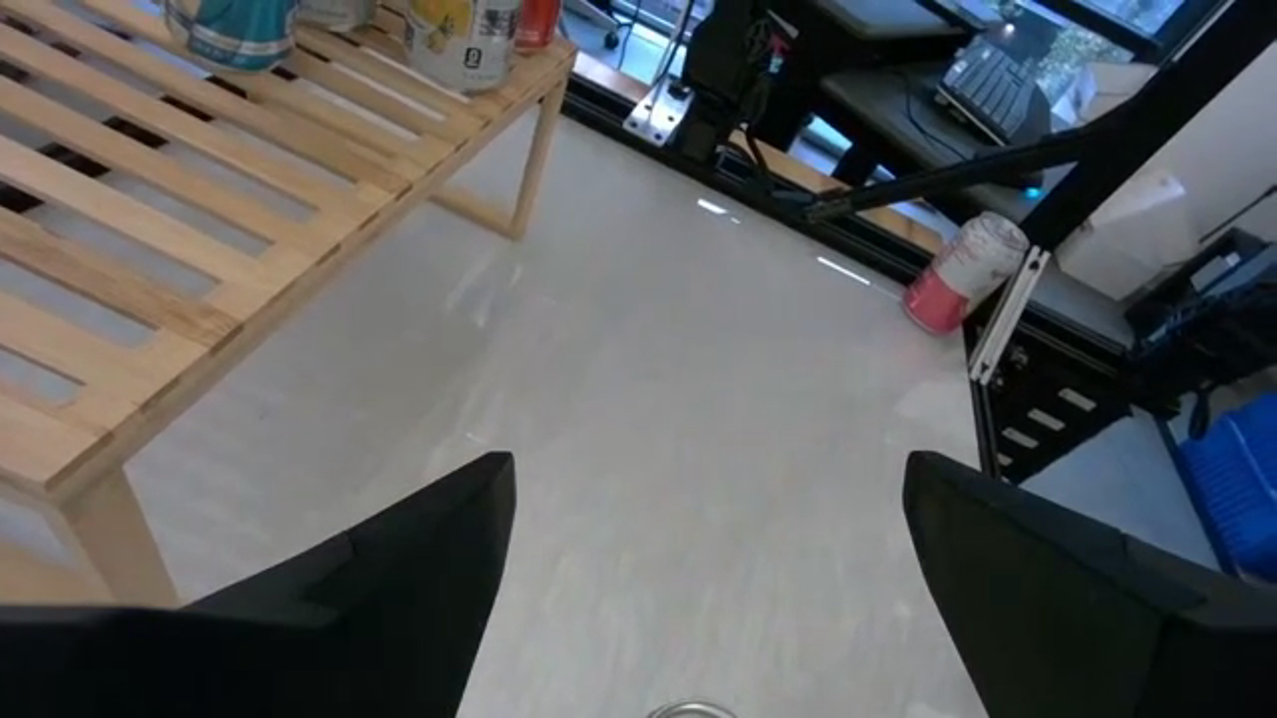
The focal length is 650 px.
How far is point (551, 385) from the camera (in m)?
0.47
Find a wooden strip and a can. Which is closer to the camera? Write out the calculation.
Wooden strip: pixel (100, 278), depth ≈ 20.4 cm
Can: pixel (459, 30), depth ≈ 32.4 cm
Compare the depths: 20.4 < 32.4
Closer to the camera: wooden strip
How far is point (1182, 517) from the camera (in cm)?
224.5
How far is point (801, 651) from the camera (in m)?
0.40
